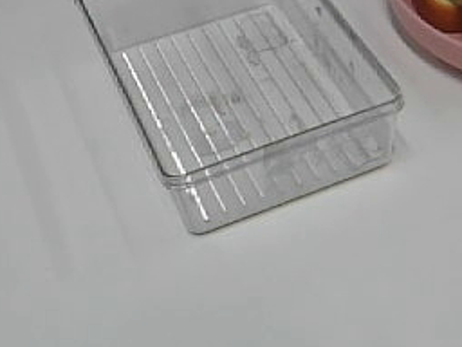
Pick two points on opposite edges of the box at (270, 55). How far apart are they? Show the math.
Actual span ≈ 13.7 cm
Edge pixels: (135, 119), (344, 20)
Span in the image = √((344 - 135)² + (119 - 20)²) = 231 px
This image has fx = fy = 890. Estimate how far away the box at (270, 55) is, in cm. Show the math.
Depth = focal length × actual span / span in the image = 890 × 13.7 / 231 = 52.8 cm
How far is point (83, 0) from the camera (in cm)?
54.6
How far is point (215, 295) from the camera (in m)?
0.447
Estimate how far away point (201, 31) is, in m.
0.588
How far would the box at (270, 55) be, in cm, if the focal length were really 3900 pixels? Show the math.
Depth = focal length × actual span / span in the image = 3900 × 13.7 / 231 = 231.3 cm
